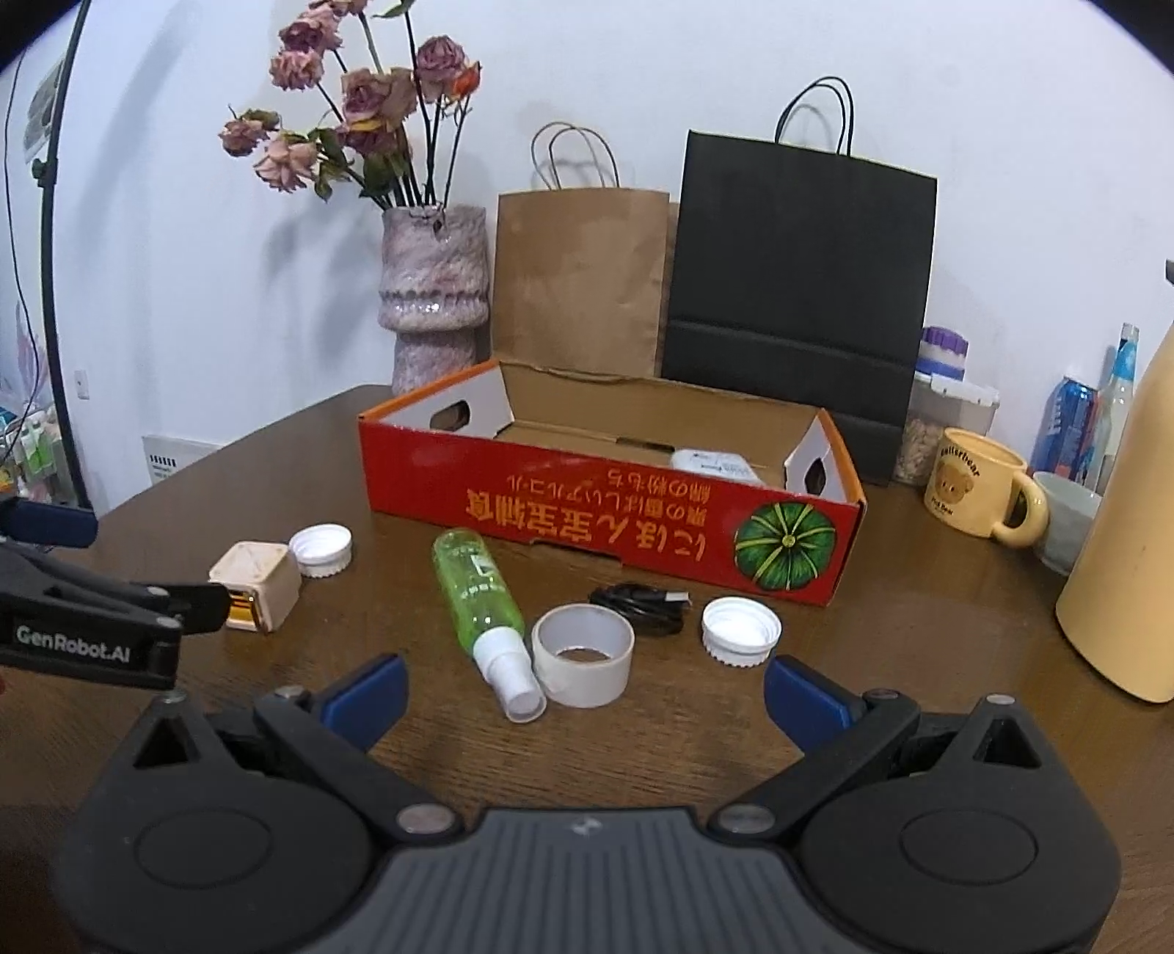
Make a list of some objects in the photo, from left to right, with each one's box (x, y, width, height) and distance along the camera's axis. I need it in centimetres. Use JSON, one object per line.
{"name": "beige cube", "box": [209, 542, 93, 91], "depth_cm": 24.5}
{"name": "white plastic cap", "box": [289, 524, 63, 54], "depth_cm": 30.3}
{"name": "red cardboard box", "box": [359, 360, 507, 245], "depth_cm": 32.5}
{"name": "flower vase", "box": [379, 205, 110, 191], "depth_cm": 54.6}
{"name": "green spray bottle", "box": [432, 529, 115, 194], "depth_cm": 24.3}
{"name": "white plastic cap", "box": [473, 627, 74, 97], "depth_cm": 22.8}
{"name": "brown paper bag", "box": [491, 123, 179, 253], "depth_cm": 55.9}
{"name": "white tape roll", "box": [531, 604, 104, 104], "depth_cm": 26.0}
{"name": "black coiled cable", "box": [588, 582, 102, 54], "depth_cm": 28.1}
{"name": "black paper bag", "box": [663, 132, 273, 351], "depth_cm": 45.6}
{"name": "white plastic cap", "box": [702, 597, 80, 70], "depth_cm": 26.7}
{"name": "yellow mug", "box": [924, 428, 125, 119], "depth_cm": 40.8}

